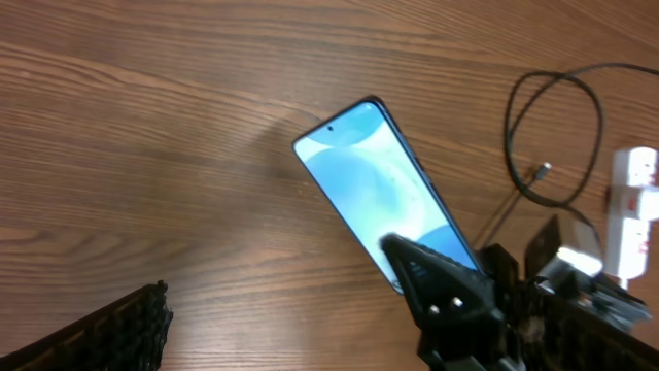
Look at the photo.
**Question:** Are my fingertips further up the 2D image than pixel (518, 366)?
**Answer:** yes

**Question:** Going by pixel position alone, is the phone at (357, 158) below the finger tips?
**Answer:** no

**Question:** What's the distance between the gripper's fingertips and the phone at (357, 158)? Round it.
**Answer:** 0.14 metres

